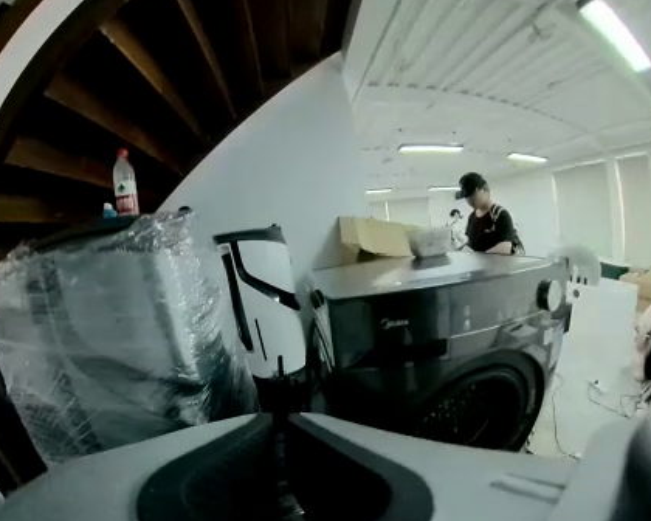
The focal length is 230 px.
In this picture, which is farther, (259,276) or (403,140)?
(403,140)

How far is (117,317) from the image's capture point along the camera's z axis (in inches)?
12.82

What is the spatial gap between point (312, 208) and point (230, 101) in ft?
3.078

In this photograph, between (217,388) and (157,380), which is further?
(217,388)

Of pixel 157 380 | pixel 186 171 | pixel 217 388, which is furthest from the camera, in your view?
pixel 186 171

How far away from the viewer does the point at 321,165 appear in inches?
70.36

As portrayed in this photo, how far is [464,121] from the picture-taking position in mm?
3420

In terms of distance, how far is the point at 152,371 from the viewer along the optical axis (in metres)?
0.352

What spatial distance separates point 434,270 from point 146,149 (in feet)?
4.801

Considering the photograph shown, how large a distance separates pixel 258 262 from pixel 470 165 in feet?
18.731

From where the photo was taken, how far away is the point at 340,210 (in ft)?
6.029

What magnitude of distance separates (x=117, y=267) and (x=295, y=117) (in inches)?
70.25

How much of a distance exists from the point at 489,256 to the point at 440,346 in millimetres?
409

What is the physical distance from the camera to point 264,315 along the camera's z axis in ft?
3.934

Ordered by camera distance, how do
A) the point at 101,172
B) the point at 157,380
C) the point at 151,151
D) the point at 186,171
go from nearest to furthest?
1. the point at 157,380
2. the point at 101,172
3. the point at 151,151
4. the point at 186,171

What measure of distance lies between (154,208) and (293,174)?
3.588 feet

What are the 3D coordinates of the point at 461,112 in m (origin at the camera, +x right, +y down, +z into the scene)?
(2.011, -2.169, 3.082)

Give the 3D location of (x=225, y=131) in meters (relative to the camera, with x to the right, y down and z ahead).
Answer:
(-0.695, -0.989, 1.565)

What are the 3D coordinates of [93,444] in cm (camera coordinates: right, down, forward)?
(-50.5, 40.1, 26.1)

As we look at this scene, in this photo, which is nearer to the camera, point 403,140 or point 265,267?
point 265,267

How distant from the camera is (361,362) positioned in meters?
0.384

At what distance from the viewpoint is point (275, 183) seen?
5.572ft

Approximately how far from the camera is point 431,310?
387 millimetres
